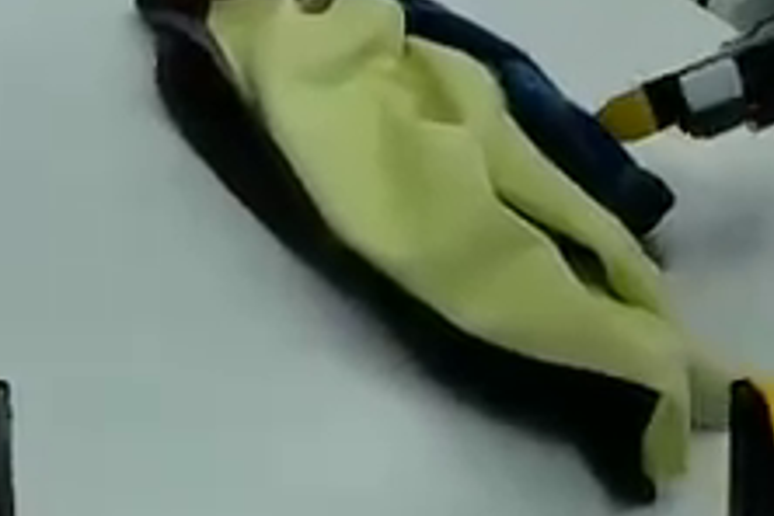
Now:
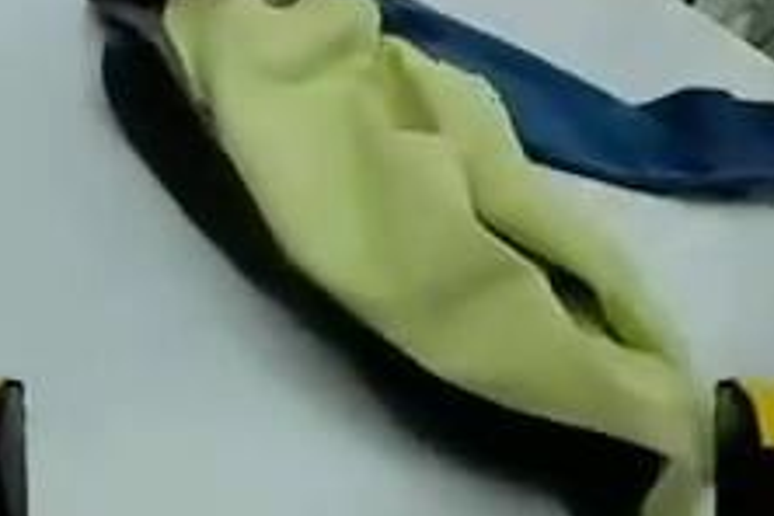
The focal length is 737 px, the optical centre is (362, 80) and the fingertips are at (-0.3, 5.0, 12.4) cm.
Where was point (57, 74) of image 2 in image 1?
[105, 79]
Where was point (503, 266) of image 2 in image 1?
[519, 238]
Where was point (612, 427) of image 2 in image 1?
[614, 369]
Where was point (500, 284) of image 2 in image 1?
[516, 253]
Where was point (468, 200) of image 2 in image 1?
[489, 181]
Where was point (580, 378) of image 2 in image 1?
[587, 330]
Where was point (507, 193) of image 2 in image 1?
[523, 174]
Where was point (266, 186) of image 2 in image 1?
[311, 174]
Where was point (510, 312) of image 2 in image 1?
[526, 276]
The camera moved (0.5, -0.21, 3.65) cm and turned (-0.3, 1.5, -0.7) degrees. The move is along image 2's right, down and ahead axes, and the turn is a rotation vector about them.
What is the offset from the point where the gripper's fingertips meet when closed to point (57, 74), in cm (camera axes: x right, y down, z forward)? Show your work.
Same point in image 1: (105, 79)
Lens distortion: too large to triangulate
Depth ≈ 32.7 cm
Right of the camera ≈ -14.4 cm
Down from the camera ≈ -0.3 cm
Offset = (right, down, depth) - fingertips = (-14.4, -0.3, 32.7) - (-0.3, 5.0, 12.4) = (-14.1, -5.3, 20.3) cm
Would the fingertips close on that exact spot? no
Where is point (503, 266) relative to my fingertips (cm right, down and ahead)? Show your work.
Same point in image 1: (519, 238)
Lens distortion: small
Without the rotation = (519, 238) rotated by (0.3, -1.5, 0.7) degrees = (497, 235)
Disparity in y = 235 - 266 = -31 px
Pixels from centre = 235 - 80 = 155 px
Depth = (focal length · move down - pixels from centre · move ahead) / disparity = (737 · (-0.21) - 155 · 3.65) / (-31) = (-154.77 - 565.75) / (-31) = -720.52 / (-31) = 23.2 cm
Right of the camera ≈ 4.6 cm
Down from the camera ≈ 6.1 cm
Offset = (right, down, depth) - fingertips = (4.6, 6.1, 23.2) - (-0.3, 5.0, 12.4) = (4.9, 1.1, 10.8) cm
Would the fingertips close on that exact spot? no
